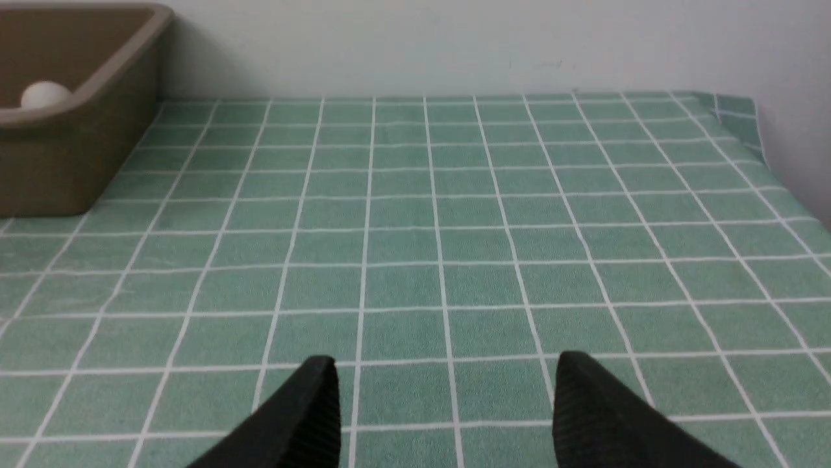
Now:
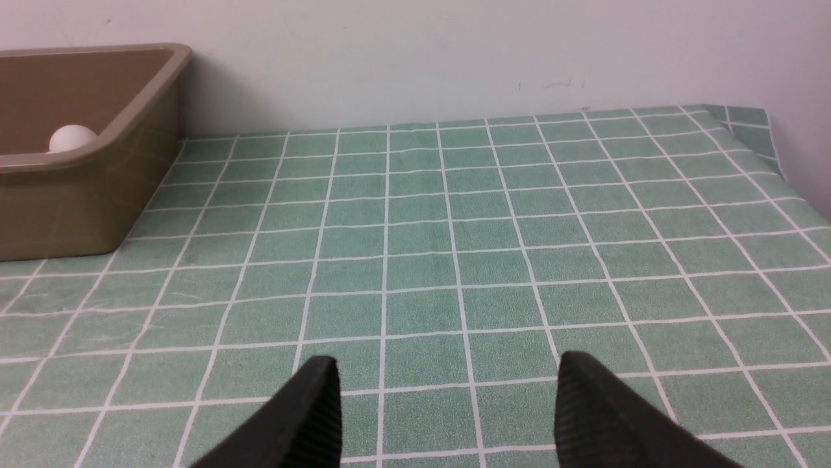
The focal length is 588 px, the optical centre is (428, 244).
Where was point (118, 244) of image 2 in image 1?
[90, 205]
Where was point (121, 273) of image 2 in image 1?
[92, 235]
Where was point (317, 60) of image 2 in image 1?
[303, 27]
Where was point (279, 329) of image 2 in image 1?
[255, 299]
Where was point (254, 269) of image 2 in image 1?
[230, 237]
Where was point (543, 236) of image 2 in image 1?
[527, 216]
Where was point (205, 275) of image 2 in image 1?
[180, 241]
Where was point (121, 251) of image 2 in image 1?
[93, 213]
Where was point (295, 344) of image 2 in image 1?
[270, 314]
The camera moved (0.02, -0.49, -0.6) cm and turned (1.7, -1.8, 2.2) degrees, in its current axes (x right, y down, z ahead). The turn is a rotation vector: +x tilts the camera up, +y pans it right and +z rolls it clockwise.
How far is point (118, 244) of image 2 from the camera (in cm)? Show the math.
In image 1: (90, 205)
Lens distortion: small
Corrected for the turn = (90, 205) rotated by (-1.7, 1.8, -2.2) degrees = (114, 235)
Shift in y = 235 - 244 = -9 px, too small to triangulate
Estimated depth ≈ 42.1 cm
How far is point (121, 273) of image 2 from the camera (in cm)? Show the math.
In image 1: (92, 235)
Lens distortion: small
Corrected for the turn = (92, 235) rotated by (-1.7, 1.8, -2.2) degrees = (116, 265)
Shift in y = 265 - 273 = -8 px, too small to triangulate
Estimated depth ≈ 39.8 cm
